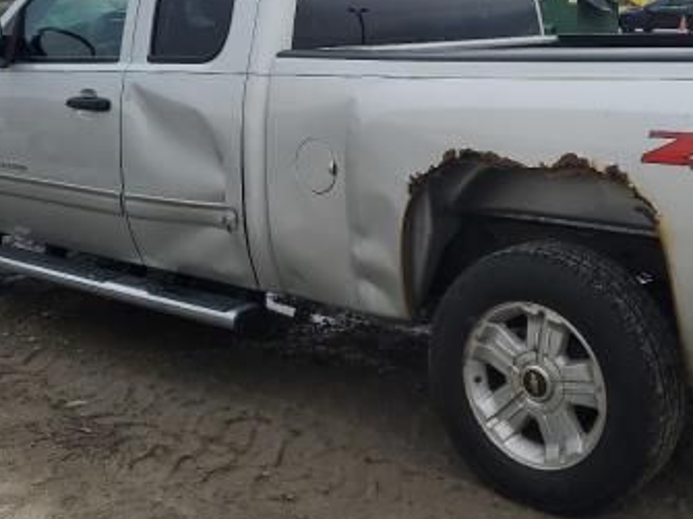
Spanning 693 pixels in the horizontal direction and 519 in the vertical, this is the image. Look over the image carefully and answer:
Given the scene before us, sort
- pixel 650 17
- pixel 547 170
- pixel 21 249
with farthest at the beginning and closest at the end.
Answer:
pixel 650 17
pixel 21 249
pixel 547 170

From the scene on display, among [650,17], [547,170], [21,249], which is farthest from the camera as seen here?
[650,17]

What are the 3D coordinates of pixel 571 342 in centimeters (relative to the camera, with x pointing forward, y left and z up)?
(326, -68, -25)

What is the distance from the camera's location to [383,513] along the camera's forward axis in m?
3.52

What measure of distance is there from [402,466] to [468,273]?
32.7 inches

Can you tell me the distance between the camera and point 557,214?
3.39 metres

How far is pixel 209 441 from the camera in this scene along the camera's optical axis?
4.11 meters

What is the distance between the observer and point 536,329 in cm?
329

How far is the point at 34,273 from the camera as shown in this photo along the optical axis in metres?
4.98

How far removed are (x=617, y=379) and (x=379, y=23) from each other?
189 cm

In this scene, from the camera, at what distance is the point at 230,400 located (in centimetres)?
449

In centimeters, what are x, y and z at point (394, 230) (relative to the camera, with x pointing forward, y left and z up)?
(358, -16, 10)

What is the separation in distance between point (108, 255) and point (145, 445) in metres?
1.04

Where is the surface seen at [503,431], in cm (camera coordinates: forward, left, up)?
(347, -50, -55)

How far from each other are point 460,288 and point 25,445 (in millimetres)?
1790

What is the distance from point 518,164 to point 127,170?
186 cm

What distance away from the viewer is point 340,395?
4.51 metres

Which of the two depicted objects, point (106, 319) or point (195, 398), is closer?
point (195, 398)

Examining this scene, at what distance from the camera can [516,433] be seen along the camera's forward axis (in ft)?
11.4

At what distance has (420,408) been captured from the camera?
4.35 meters

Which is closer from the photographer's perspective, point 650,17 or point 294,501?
point 294,501

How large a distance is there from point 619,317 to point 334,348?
7.30 feet

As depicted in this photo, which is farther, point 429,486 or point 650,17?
point 650,17
